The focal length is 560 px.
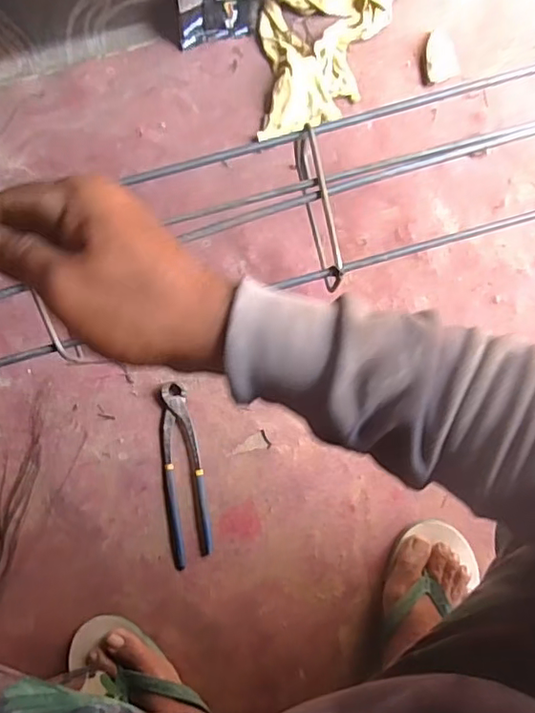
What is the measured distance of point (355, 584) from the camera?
0.68 m

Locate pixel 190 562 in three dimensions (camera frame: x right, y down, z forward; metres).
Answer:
(-0.096, 0.258, 0.677)

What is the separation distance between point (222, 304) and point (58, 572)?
551 millimetres

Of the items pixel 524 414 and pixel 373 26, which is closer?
pixel 524 414

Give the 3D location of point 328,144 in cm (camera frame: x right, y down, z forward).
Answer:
(7.5, -26.0, 74.7)

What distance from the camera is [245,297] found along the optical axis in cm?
27.0

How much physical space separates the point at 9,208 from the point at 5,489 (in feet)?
1.67

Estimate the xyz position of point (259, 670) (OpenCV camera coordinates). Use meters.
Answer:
(-0.010, 0.395, 0.666)

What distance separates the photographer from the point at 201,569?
0.68 meters

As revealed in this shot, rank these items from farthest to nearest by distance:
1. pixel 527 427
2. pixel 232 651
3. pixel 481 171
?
pixel 481 171 → pixel 232 651 → pixel 527 427

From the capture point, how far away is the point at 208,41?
77.4 centimetres

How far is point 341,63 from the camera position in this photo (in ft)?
2.51

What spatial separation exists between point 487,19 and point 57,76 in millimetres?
556

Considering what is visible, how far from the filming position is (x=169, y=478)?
0.69m

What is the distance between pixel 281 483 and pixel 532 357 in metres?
0.46

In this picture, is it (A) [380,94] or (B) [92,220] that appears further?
(A) [380,94]

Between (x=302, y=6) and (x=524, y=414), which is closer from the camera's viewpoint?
(x=524, y=414)

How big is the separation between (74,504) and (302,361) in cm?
52.3

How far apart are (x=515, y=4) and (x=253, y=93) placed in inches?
14.14

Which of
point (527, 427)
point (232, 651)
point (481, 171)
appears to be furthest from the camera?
point (481, 171)

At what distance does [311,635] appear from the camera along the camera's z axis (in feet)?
2.20

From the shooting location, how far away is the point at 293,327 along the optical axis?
268mm

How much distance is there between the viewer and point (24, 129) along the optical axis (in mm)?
758
